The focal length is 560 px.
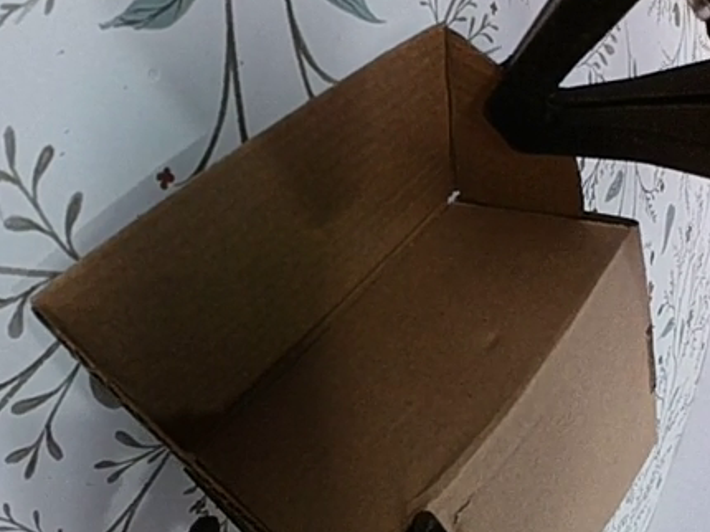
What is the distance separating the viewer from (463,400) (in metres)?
0.106

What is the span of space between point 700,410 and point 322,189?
53.7cm

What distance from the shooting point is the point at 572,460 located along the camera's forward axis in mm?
123

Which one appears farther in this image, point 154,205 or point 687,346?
point 687,346

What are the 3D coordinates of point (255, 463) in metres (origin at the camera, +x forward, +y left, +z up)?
(0.107, 0.019, -0.040)

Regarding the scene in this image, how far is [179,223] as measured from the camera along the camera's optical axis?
0.353ft

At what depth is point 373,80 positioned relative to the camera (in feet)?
0.422

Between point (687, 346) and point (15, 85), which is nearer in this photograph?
point (15, 85)

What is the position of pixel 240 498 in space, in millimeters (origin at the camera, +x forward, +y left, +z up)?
(99, 21, -44)

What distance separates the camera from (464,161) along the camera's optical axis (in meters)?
0.146

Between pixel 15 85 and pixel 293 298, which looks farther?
pixel 293 298

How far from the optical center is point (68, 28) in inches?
3.55

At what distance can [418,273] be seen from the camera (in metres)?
0.135

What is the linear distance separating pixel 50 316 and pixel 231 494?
48mm

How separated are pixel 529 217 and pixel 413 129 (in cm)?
3.7

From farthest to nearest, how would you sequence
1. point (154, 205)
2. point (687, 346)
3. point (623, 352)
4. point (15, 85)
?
point (687, 346) → point (623, 352) → point (154, 205) → point (15, 85)

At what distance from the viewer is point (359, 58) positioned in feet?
0.449

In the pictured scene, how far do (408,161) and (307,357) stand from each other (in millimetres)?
54

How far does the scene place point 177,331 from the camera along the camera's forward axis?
11.1 centimetres

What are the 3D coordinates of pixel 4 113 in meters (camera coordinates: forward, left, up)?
(0.086, 0.064, 0.028)

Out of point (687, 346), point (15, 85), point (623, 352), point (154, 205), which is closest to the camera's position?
point (15, 85)

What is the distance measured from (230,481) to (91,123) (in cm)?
7.5

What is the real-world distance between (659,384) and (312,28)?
0.383m
